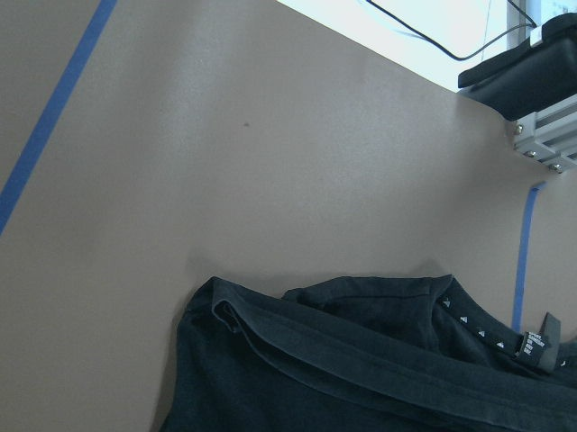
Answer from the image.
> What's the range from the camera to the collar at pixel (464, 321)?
Around 344 mm.
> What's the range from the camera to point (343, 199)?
Around 331 mm.
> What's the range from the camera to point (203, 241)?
Around 287 mm.
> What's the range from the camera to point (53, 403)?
Around 238 mm.
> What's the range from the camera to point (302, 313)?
Around 290 mm.
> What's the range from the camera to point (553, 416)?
Around 347 mm.
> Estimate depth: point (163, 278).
Around 273 mm.
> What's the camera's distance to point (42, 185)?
Around 259 mm.
